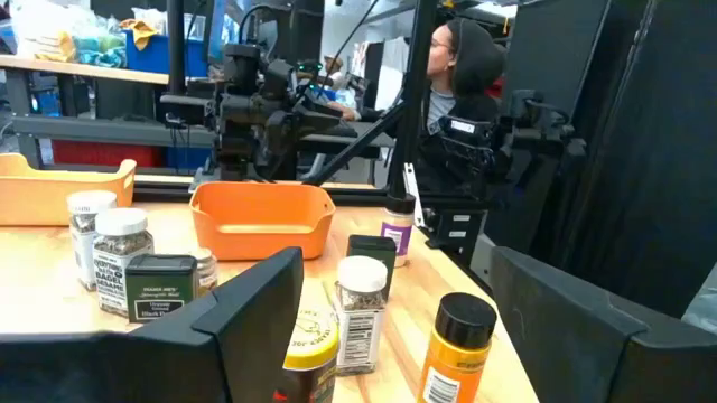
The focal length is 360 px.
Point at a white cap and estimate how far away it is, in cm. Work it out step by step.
Pixel: (362, 270)
Endpoints: (338, 273), (387, 273)
Apparent size = 387 − 338 = 49 px
Physical size ≈ 4.3 cm
Depth = focal length × physical size / apparent size = 360 × 4.3 / 49 = 31.6 cm
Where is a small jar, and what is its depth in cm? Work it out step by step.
Pixel: (126, 241)
Endpoints: (123, 208), (123, 315)
Apparent size = 315 − 208 = 107 px
Physical size ≈ 11.4 cm
Depth = focal length × physical size / apparent size = 360 × 11.4 / 107 = 38.4 cm
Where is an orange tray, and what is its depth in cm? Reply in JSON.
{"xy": [258, 218], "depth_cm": 64.3}
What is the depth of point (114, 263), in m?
0.374
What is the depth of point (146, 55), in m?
1.706
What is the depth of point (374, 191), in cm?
90.1
